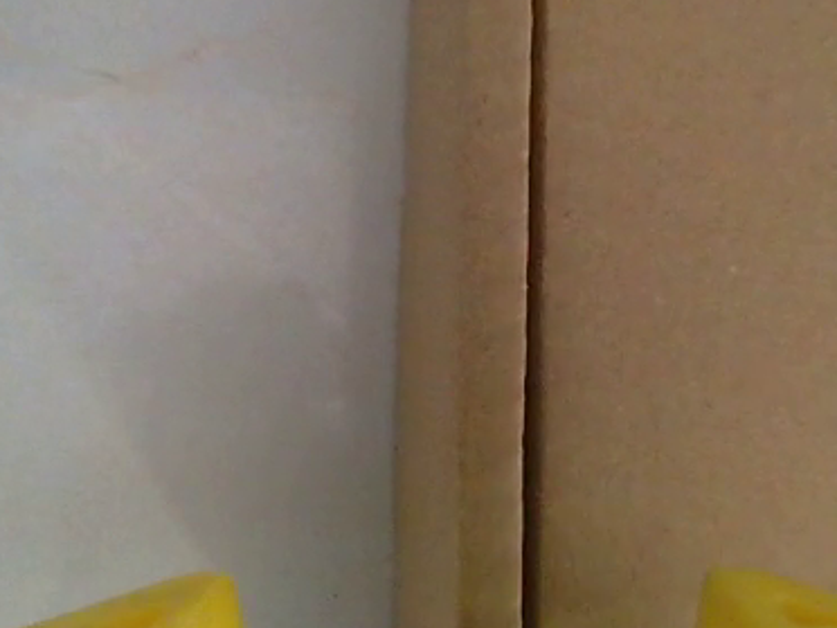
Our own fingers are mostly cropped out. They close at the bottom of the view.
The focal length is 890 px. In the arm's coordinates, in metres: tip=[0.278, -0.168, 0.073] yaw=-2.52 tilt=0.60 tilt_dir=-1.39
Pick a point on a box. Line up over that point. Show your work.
Box: pixel (793, 140)
Going straight down, the gripper lands at: (413, 562)
Error right in the picture ≈ 0.049 m
Error up in the picture ≈ 0.057 m
Picture right, in the arm's axes = (cos(yaw), sin(yaw)) = (cos(-2.52), sin(-2.52)) = (-0.813, -0.582)
Picture up, in the arm's axes = (-sin(yaw), cos(yaw)) = (0.582, -0.813)
Move = error right · picture right + error up · picture up = 0.049 · (-0.813, -0.582) + 0.057 · (0.582, -0.813) = (-0.007, -0.075) m
Goal = tip + move = (0.278, -0.168) + (-0.007, -0.075) = (0.271, -0.243) m
Length of the move = √((-0.007)² + (-0.075)²) = 0.075 m
Lined up before moving (within 0.02 m)? 0.075 ≥ 0.02, so no
